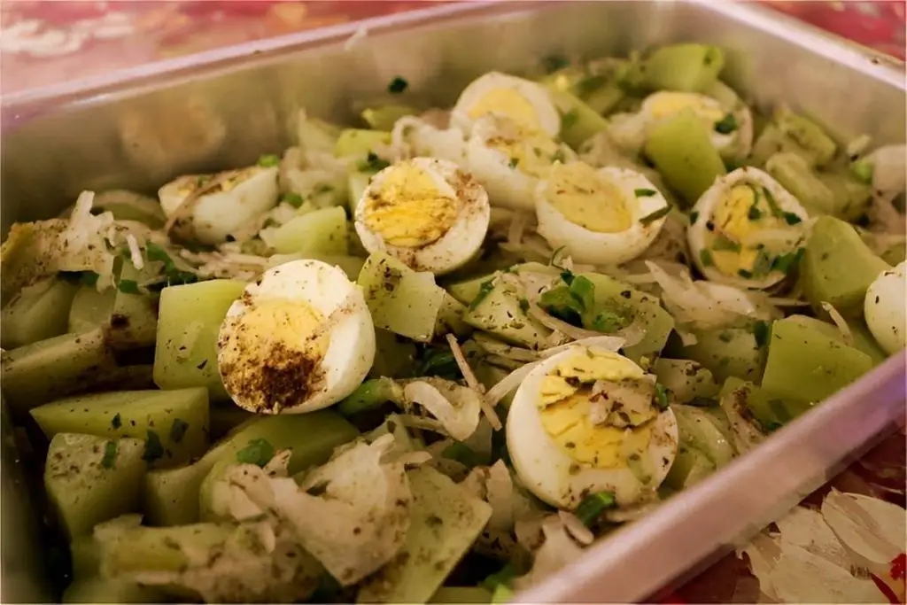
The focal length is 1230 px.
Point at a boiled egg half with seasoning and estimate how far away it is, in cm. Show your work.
Position in the image: (590, 429)
Opposite edges: (507, 416), (677, 442)
Apparent size = sqrt((677 - 507)**2 + (442 - 416)**2) = 172 px
Real size ~ 4.3 cm
Depth = focal length * real size / apparent size = 1230 * 4.3 / 172 = 30.8 cm
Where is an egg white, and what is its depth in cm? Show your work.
Position in the image: (561, 465)
Opposite edges: (506, 425), (662, 480)
Apparent size = sqrt((662 - 506)**2 + (480 - 425)**2) = 165 px
Real size ~ 4.2 cm
Depth = focal length * real size / apparent size = 1230 * 4.2 / 165 = 31.3 cm
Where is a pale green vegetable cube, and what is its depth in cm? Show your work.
Position in the image: (136, 420)
Opposite edges: (33, 411), (206, 427)
Apparent size = sqrt((206 - 33)**2 + (427 - 411)**2) = 174 px
Real size ~ 4.7 cm
Depth = focal length * real size / apparent size = 1230 * 4.7 / 174 = 33.2 cm
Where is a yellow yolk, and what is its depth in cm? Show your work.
Position in the image: (593, 436)
Opposite edges: (538, 414), (644, 454)
Apparent size = sqrt((644 - 538)**2 + (454 - 414)**2) = 113 px
Real size ~ 2.8 cm
Depth = focal length * real size / apparent size = 1230 * 2.8 / 113 = 30.5 cm
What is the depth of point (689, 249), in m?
0.409
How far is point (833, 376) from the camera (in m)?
0.351
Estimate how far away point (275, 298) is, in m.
0.337
